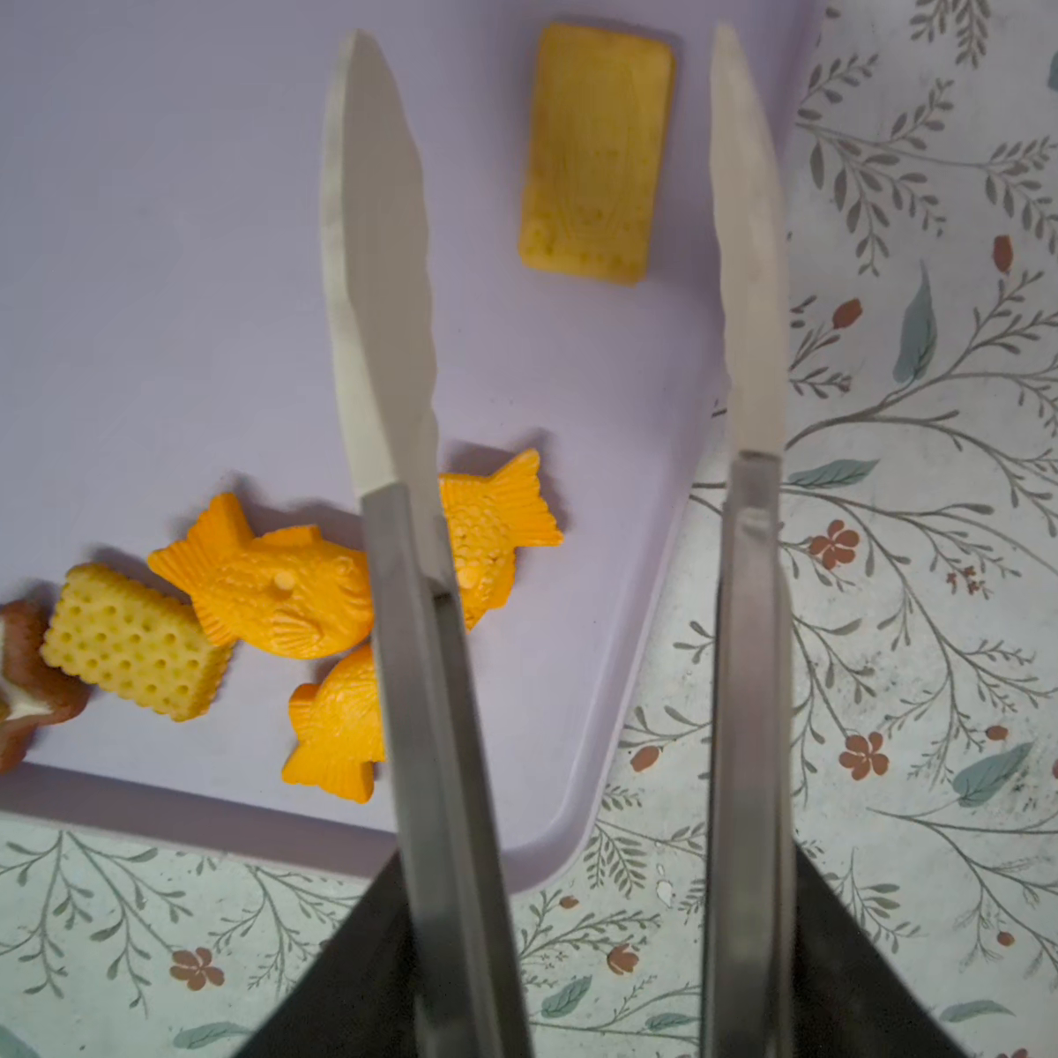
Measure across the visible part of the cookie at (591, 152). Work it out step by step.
Actual span ~ 3.6 cm
Edge pixels: (529, 145), (662, 162)
Apparent span = sqrt((662 - 529)**2 + (162 - 145)**2) = 134 px
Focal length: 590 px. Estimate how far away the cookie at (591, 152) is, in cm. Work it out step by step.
Distance = focal length * actual span / apparent span = 590 * 3.6 / 134 = 15.9 cm
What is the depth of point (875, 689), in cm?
21.1
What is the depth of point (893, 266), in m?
0.18
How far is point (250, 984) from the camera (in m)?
0.22
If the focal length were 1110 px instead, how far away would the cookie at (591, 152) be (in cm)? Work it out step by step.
Distance = focal length * actual span / apparent span = 1110 * 3.6 / 134 = 29.8 cm
